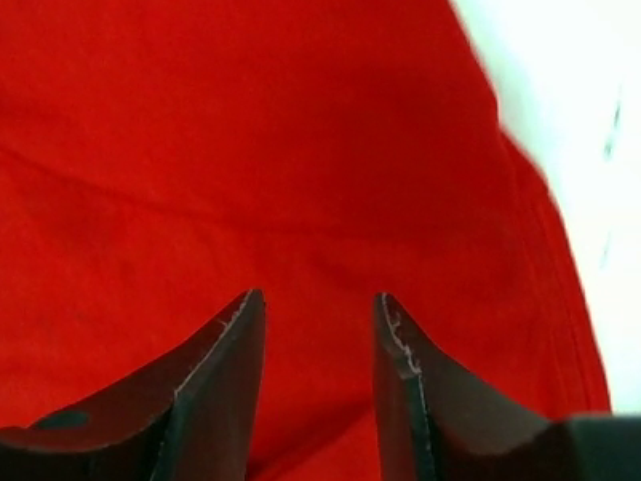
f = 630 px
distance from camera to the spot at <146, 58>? 19.0 centimeters
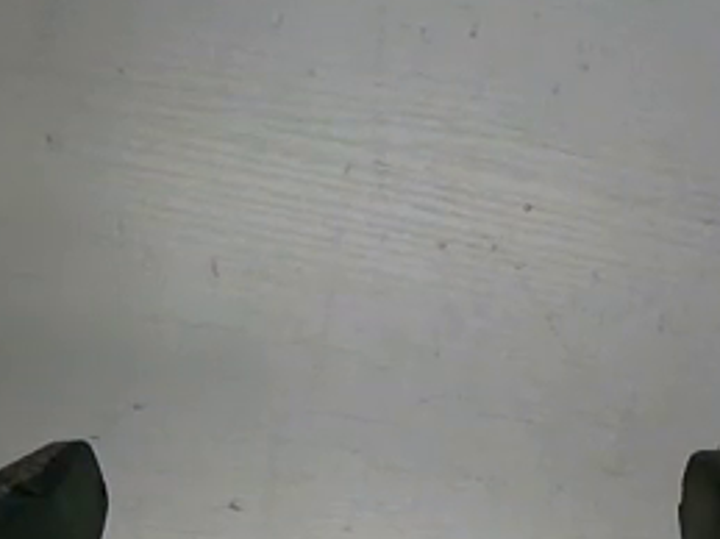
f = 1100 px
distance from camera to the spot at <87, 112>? 35.6 centimeters
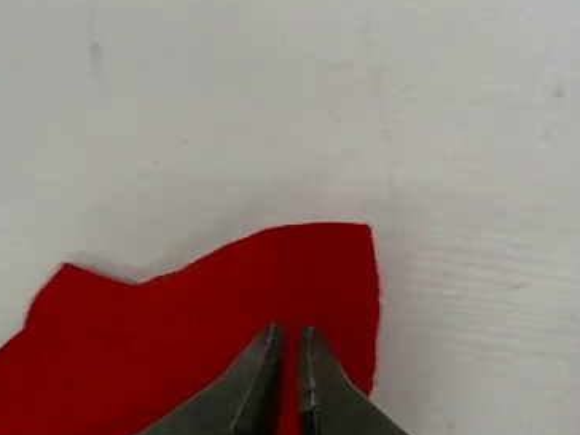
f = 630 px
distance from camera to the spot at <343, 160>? 25.5 centimeters
